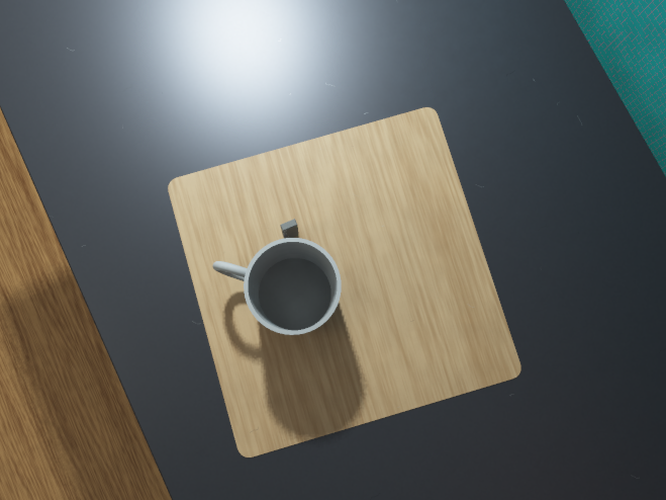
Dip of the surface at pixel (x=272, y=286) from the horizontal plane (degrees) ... 0
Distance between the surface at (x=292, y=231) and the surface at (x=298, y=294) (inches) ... 3.0
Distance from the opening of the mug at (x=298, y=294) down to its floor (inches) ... 3.5
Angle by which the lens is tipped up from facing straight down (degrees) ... 10
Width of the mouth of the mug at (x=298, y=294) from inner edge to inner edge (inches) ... 3.5
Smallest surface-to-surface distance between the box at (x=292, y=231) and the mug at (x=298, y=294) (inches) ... 0.6
